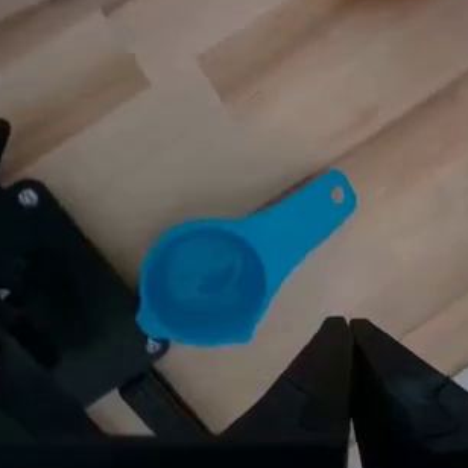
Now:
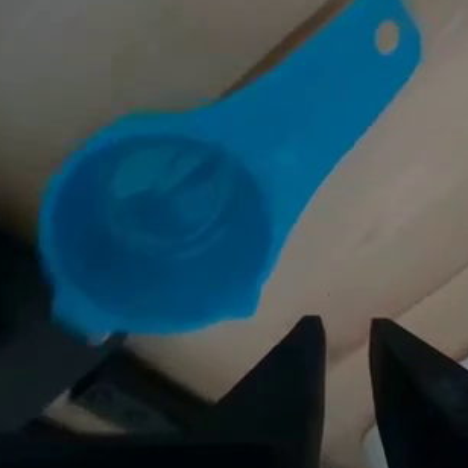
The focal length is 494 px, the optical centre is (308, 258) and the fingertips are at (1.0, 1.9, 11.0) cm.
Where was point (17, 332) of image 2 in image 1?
[105, 337]
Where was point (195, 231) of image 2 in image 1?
[220, 290]
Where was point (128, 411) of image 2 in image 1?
[158, 407]
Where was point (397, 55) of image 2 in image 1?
[343, 203]
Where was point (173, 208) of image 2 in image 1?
[210, 277]
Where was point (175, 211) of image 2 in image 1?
[210, 279]
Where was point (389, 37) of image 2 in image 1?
[339, 194]
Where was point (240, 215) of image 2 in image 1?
[248, 281]
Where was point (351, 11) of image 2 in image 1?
[319, 181]
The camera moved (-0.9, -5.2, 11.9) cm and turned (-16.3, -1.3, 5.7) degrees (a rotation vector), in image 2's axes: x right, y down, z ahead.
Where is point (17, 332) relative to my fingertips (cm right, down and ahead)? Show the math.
Same point in image 1: (105, 337)
Lens distortion: small
Corrected for the turn = (105, 337) rotated by (16.3, 1.3, -5.7) degrees = (122, 215)
Disparity in y = 215 − 332 = -117 px
Pixels from centre = 215 − 258 = -43 px
Depth = (focal length × move down − pixels from centre × move ahead) / disparity = (494 × (-5.2) − (-43) × 11.9) / (-117) = (-2568.8 − (-511.7)) / (-117) = -2057.1 / (-117) = 17.6 cm
Right of the camera = (x − centre x) × depth / focal length = (17 − 308) × 17.6 / 494 = -10.4 cm
Down from the camera = (y − centre y) × depth / focal length = (332 − 258) × 17.6 / 494 = 2.6 cm
Offset = (right, down, depth) − fingertips = (-10.4, 2.6, 17.6) − (1.0, 1.9, 11.0) = (-11.4, 0.7, 6.6) cm
Between the fingers? no
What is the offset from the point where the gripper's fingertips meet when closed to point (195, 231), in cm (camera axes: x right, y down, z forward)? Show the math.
Same point in image 1: (220, 290)
Lens distortion: small
Corrected for the turn = (220, 290) rotated by (16.3, 1.3, -5.7) degrees = (227, 156)
Disparity in y = 156 − 231 = -75 px
Pixels from centre = 156 − 258 = -102 px
Depth = (focal length × move down − pixels from centre × move ahead) / disparity = (494 × (-5.2) − (-102) × 11.9) / (-75) = (-2568.8 − (-1213.8)) / (-75) = -1355 / (-75) = 18.1 cm
Right of the camera = (x − centre x) × depth / focal length = (195 − 308) × 18.1 / 494 = -4.1 cm
Down from the camera = (y − centre y) × depth / focal length = (231 − 258) × 18.1 / 494 = -1.0 cm
Offset = (right, down, depth) − fingertips = (-4.1, -1.0, 18.1) − (1.0, 1.9, 11.0) = (-5.1, -2.9, 7.1) cm
Between the fingers? no
